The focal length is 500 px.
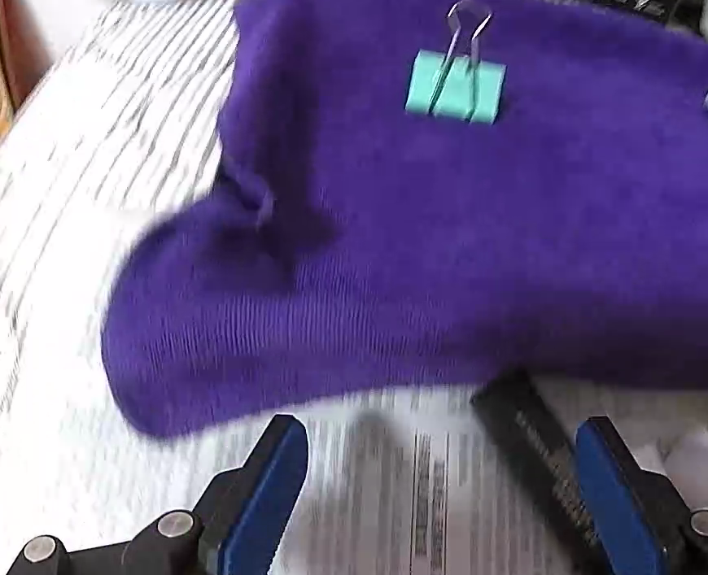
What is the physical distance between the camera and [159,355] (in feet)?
0.428

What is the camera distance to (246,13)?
0.225 m

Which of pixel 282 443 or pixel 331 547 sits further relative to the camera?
pixel 331 547

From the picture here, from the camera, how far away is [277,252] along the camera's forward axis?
16.7 cm

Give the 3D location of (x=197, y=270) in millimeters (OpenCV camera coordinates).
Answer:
(-44, -5, 135)

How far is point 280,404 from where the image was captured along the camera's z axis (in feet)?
0.494

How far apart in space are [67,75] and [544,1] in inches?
11.33

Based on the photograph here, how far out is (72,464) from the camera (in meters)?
0.141

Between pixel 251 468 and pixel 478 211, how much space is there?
5.30 inches

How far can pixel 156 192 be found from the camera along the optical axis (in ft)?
0.668

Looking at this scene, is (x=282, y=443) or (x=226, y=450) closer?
(x=282, y=443)

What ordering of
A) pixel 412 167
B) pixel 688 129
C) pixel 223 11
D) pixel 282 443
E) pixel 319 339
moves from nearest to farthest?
1. pixel 282 443
2. pixel 319 339
3. pixel 412 167
4. pixel 688 129
5. pixel 223 11

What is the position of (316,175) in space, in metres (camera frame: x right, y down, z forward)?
(-0.016, -0.045, 0.199)

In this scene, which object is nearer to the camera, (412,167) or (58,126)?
(412,167)

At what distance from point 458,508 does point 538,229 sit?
11.0 cm

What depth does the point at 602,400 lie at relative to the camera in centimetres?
15.3

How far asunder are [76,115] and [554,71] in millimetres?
267

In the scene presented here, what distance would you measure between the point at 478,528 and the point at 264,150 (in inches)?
5.69

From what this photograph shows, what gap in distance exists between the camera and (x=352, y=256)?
0.586 ft

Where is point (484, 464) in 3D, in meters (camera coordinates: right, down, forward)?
(0.039, 0.055, 0.144)

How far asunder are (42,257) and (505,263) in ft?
0.632

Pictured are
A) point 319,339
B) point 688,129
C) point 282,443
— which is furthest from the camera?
point 688,129

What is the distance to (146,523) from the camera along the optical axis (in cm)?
13.3
